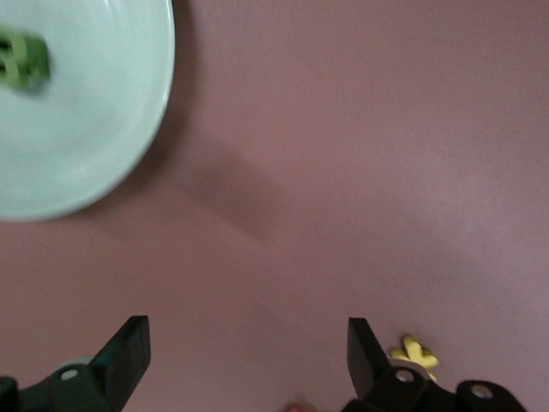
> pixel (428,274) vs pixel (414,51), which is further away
pixel (428,274)
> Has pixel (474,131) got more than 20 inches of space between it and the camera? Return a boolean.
false
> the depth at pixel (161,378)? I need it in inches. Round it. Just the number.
10
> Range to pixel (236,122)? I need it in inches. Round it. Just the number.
8
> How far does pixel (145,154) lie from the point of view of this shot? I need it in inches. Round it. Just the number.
9
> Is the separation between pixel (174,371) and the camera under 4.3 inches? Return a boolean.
false
